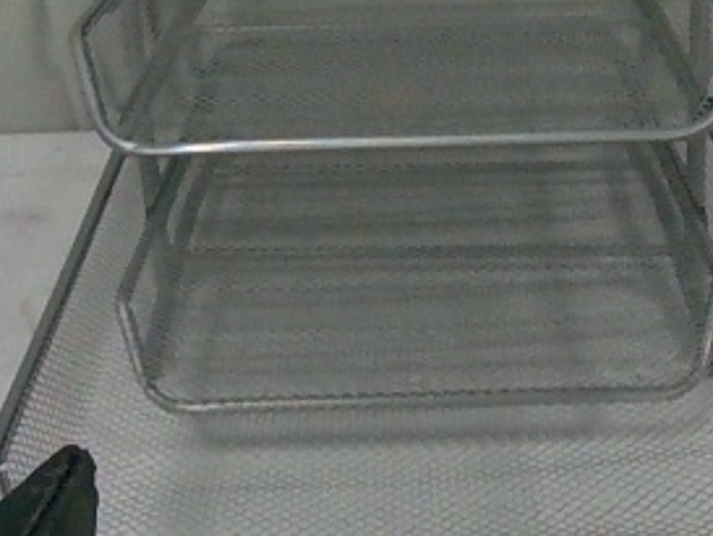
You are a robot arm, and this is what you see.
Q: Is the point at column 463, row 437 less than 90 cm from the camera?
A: Yes.
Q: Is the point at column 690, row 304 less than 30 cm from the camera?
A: No.
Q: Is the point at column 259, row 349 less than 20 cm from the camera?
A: No.
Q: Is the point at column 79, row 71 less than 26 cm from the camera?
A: No.
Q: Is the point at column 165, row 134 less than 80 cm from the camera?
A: Yes.
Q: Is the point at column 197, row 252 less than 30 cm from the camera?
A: No.
